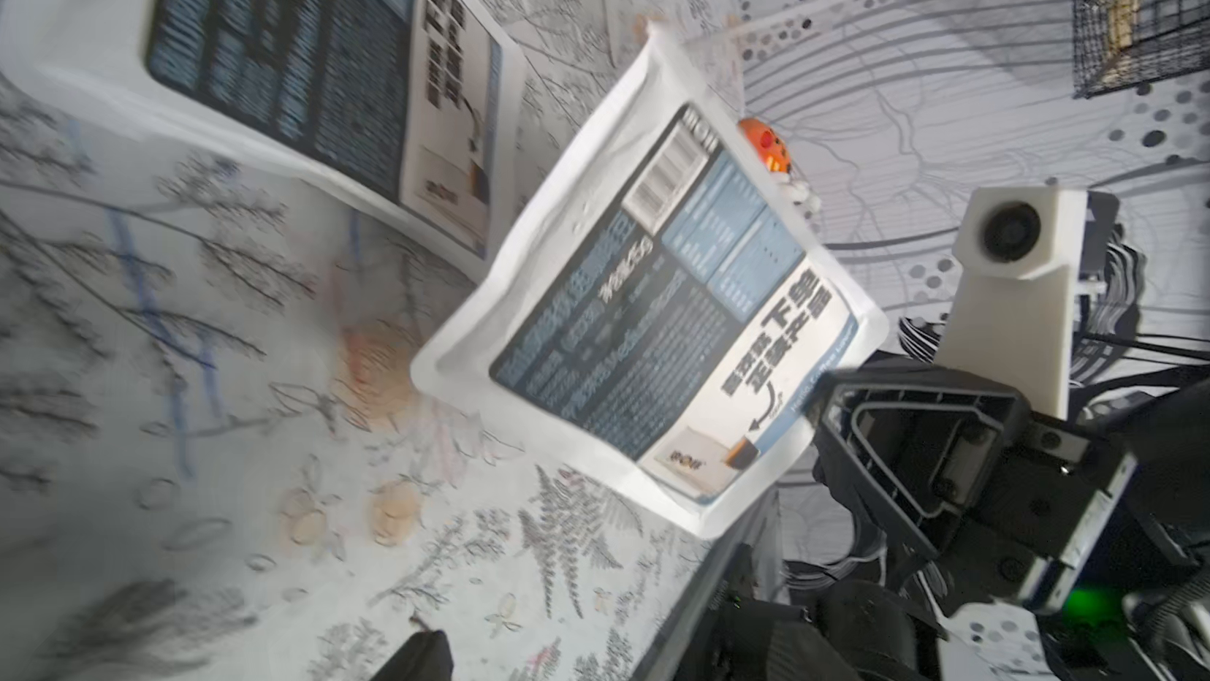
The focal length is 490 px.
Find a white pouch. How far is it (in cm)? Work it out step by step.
Pixel: (650, 330)
Endpoints: (567, 462), (771, 179)
Apparent span = sqrt((771 - 567)^2 + (462 - 179)^2) = 349 px
Actual span: about 9.2 cm
Distance = focal length * actual span / apparent span = 490 * 9.2 / 349 = 12.9 cm
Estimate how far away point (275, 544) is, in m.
0.12
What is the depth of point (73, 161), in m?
0.09
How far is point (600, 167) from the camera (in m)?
0.12
